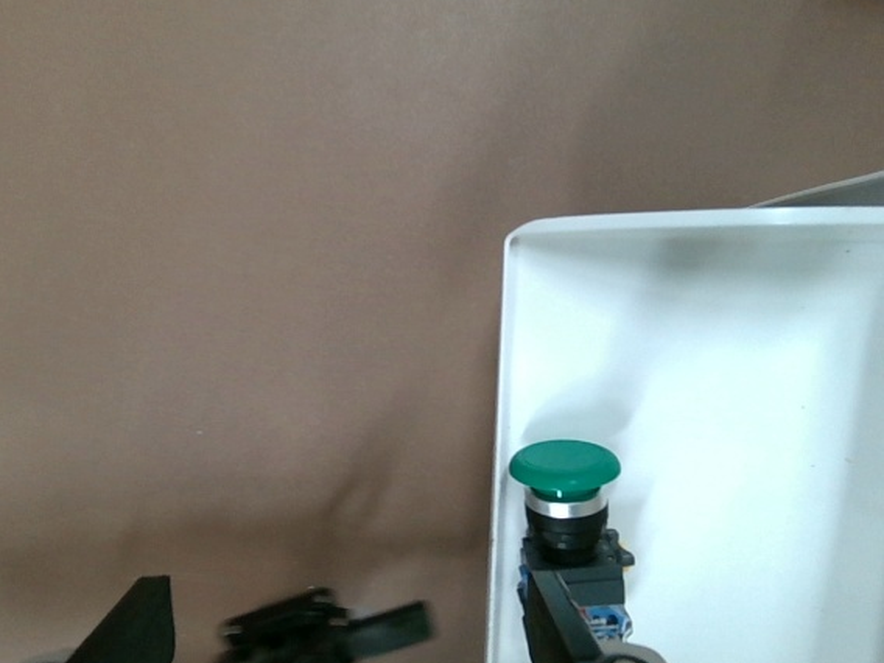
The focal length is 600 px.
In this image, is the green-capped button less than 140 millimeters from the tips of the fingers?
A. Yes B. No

A

